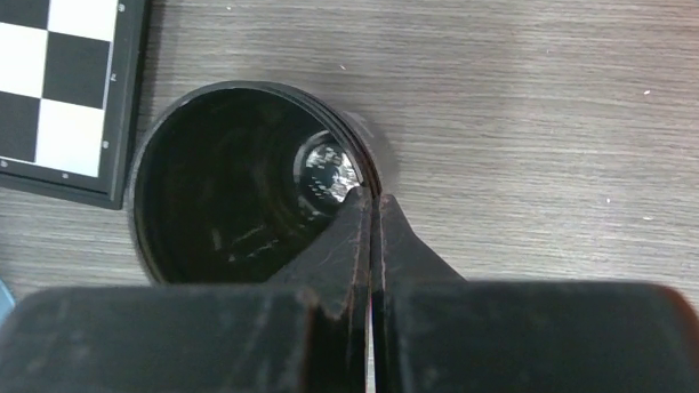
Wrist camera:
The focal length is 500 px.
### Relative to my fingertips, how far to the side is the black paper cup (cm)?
4.7cm to the left

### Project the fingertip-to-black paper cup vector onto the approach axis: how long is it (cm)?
3.9cm

